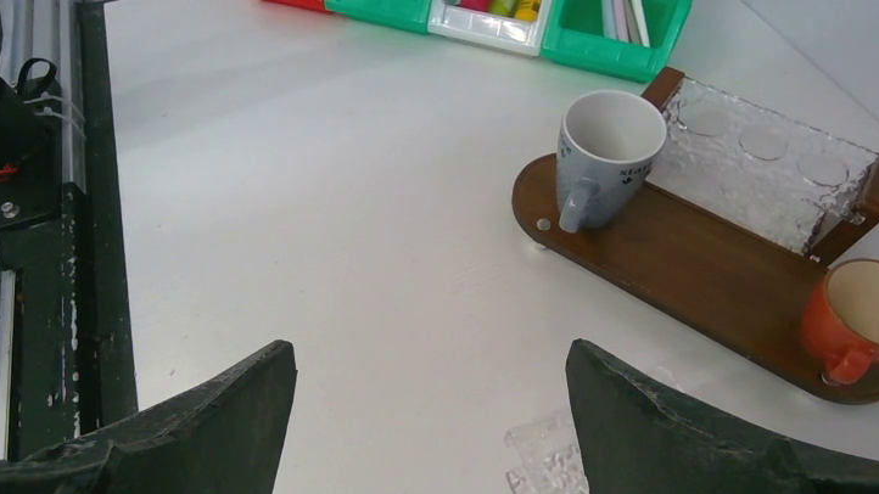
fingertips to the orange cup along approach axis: 10.8 centimeters
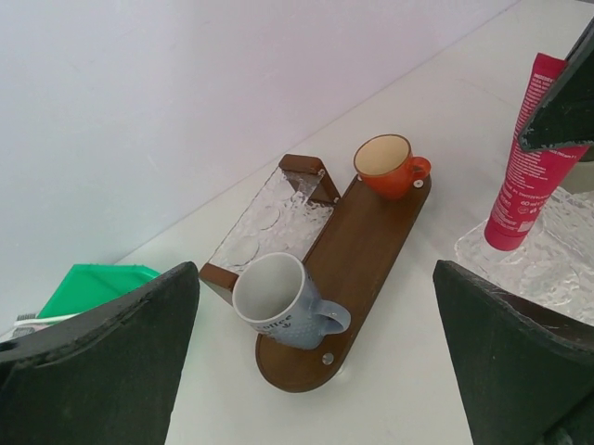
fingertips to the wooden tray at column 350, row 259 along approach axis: 17.0 centimeters
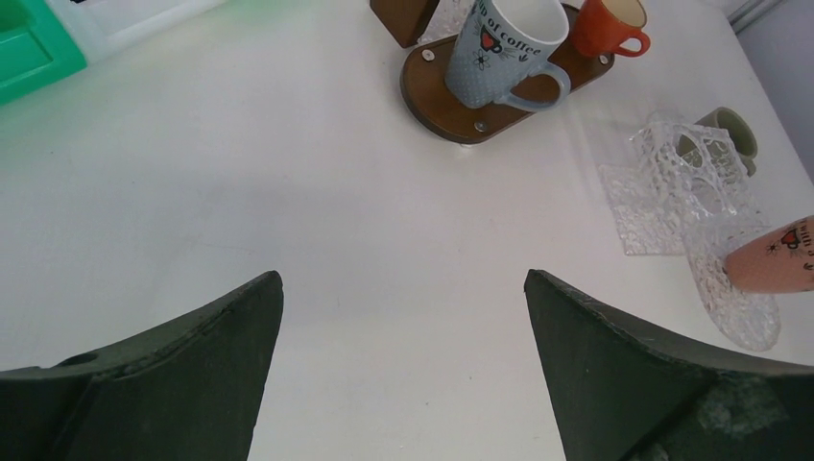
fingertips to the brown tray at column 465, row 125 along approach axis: 20.7 centimeters
